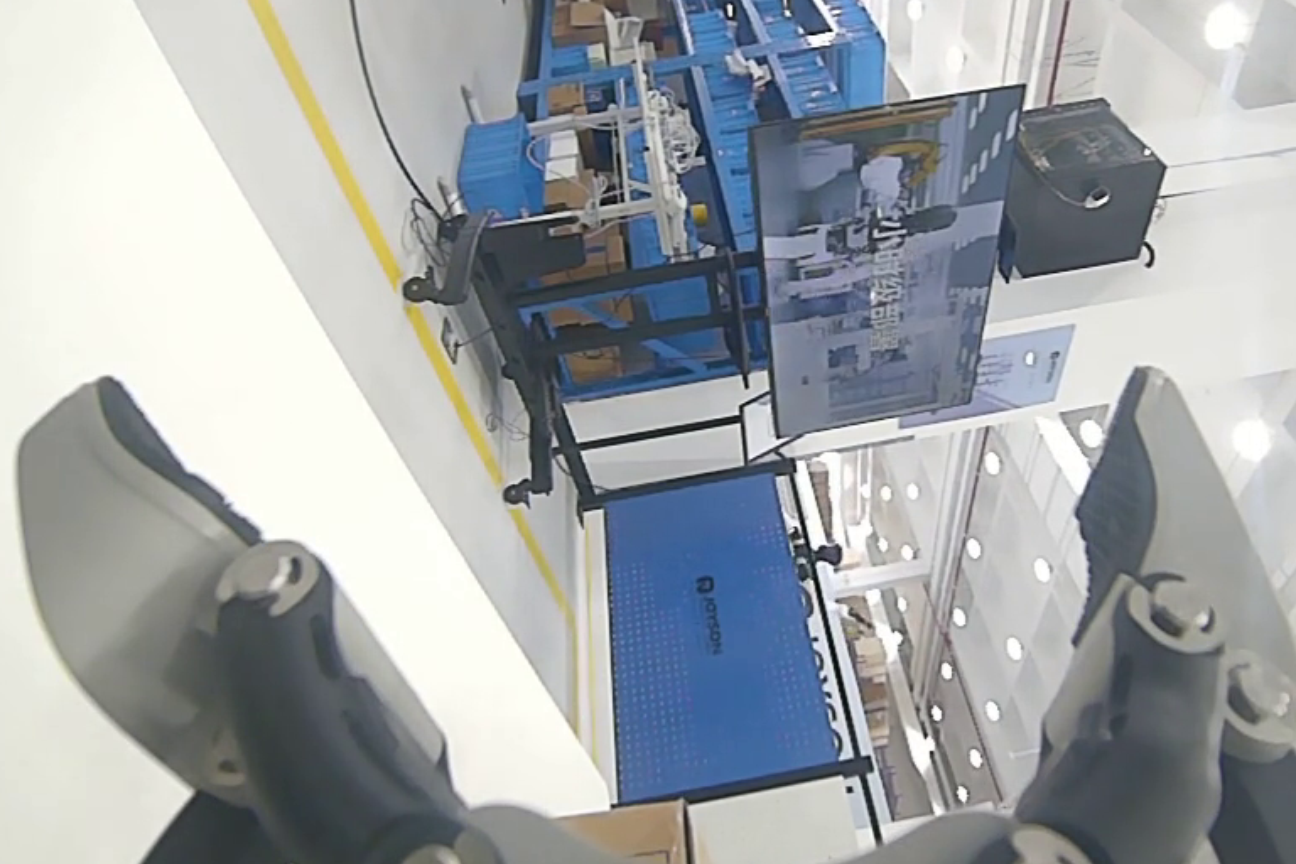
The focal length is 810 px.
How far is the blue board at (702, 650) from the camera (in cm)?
392.5
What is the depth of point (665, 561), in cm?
402.0
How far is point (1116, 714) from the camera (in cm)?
7.6
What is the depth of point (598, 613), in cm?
384.3
